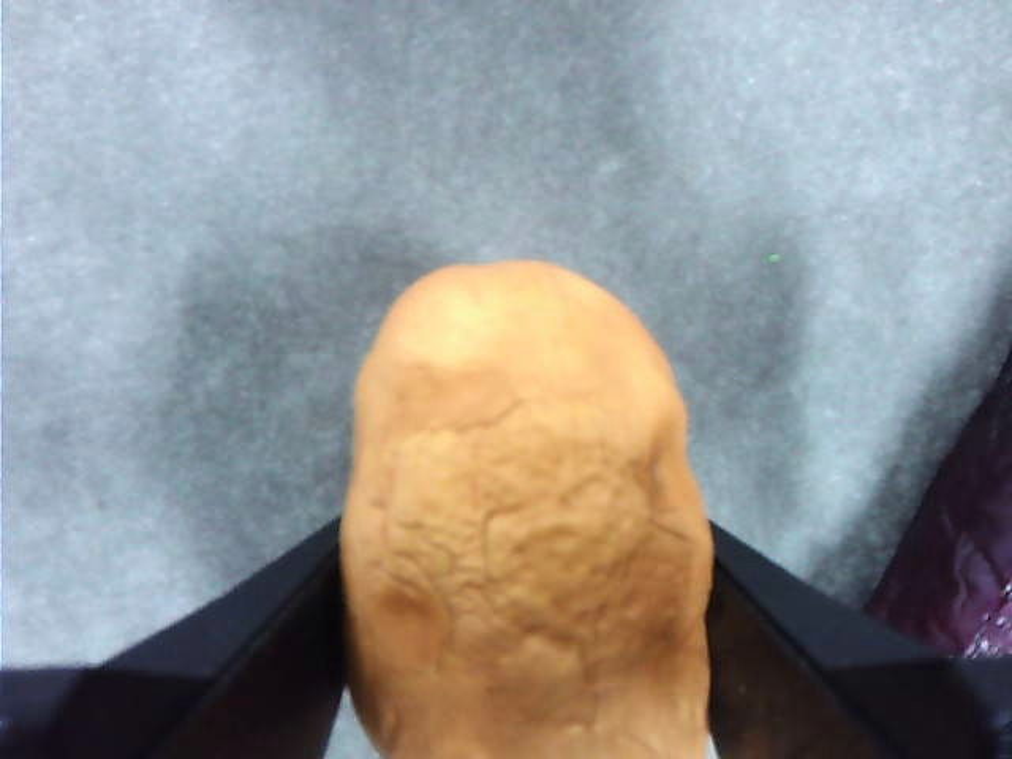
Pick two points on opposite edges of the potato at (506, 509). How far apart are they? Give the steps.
Physical span ≈ 4.9 cm
Edge pixels: (343, 509), (704, 509)
Span in pixels = 704 − 343 = 361 px
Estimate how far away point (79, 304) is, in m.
0.147
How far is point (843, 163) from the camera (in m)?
0.154
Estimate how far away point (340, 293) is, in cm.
14.9
